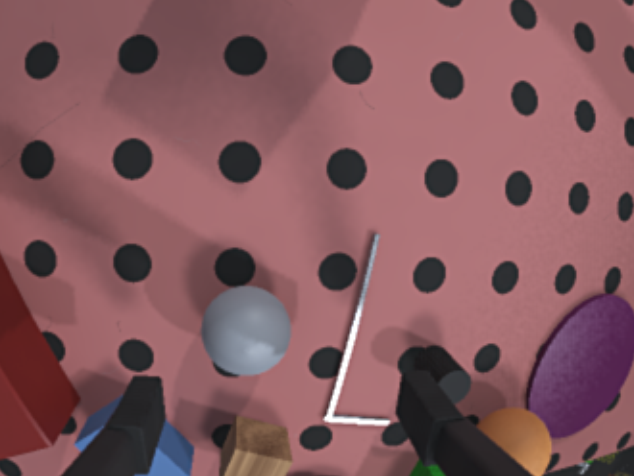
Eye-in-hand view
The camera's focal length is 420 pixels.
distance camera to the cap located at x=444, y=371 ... 16 cm.
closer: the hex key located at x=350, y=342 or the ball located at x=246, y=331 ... The ball.
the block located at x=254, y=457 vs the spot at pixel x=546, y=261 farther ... The spot at pixel x=546, y=261.
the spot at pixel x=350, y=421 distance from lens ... 17 cm.
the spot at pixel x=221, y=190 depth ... 15 cm.
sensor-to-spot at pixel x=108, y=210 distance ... 14 cm.
